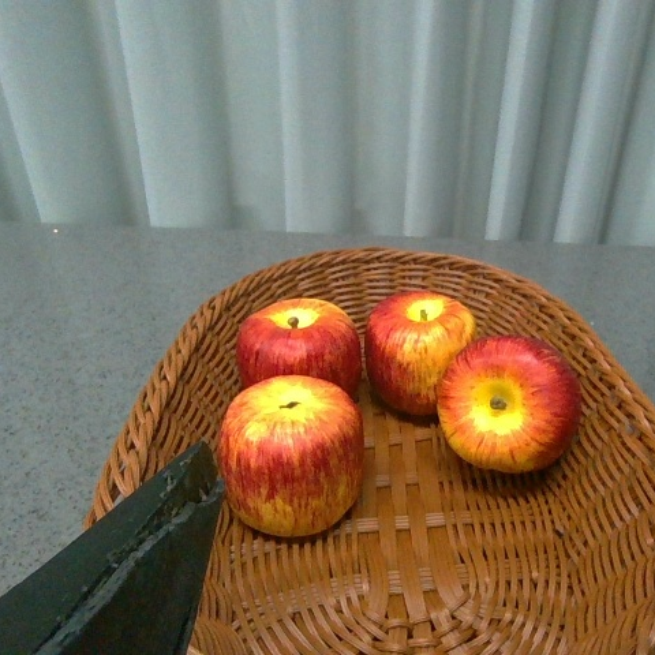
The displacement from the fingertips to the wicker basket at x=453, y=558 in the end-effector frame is 2.3 centimeters right, 14.5 centimeters down and 8.8 centimeters forward.
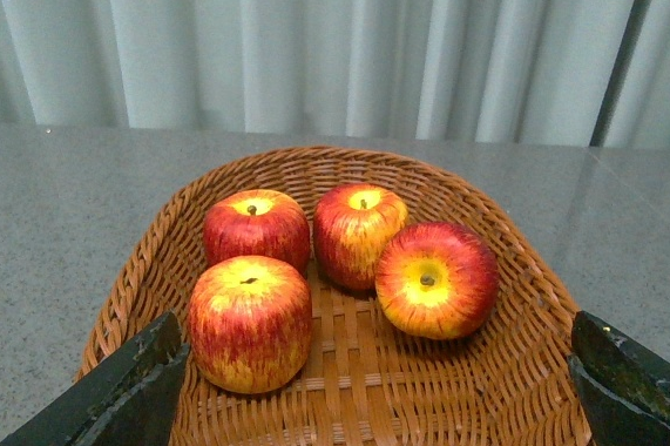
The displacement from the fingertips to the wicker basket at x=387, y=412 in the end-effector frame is 2.5 centimeters right, 14.6 centimeters down and 8.9 centimeters forward.
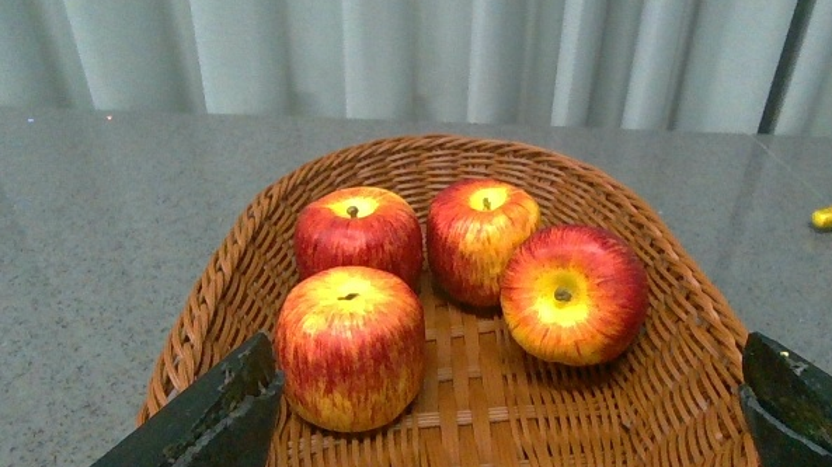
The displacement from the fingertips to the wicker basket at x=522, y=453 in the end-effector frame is 2.4 centimeters right, 14.5 centimeters down and 8.8 centimeters forward.
